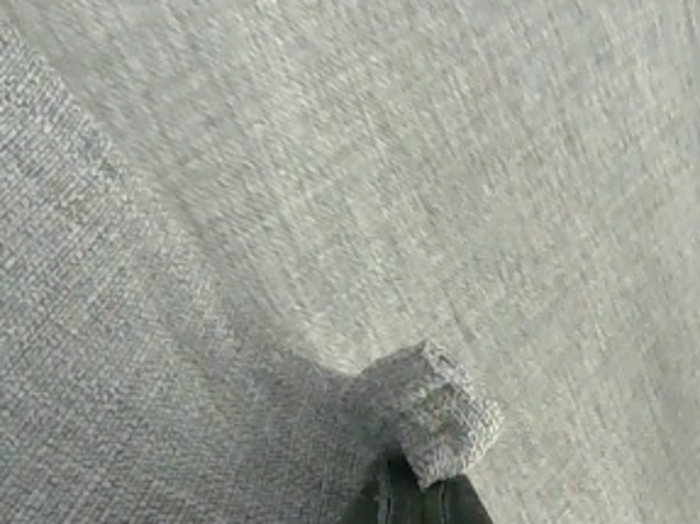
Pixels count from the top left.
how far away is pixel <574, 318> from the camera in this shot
About 0.218 m.
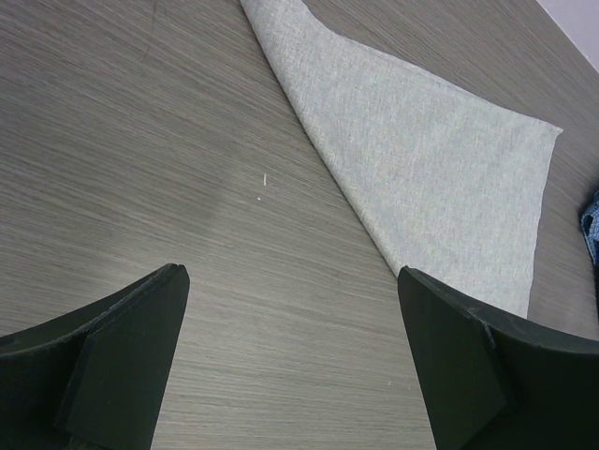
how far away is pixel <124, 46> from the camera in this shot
About 0.266 m.
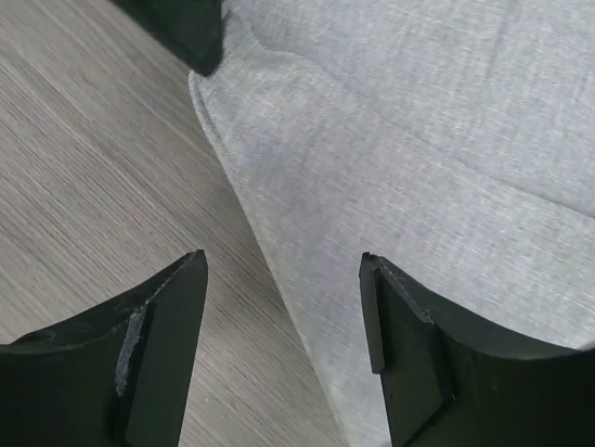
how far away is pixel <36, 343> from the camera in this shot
About 0.070 m.
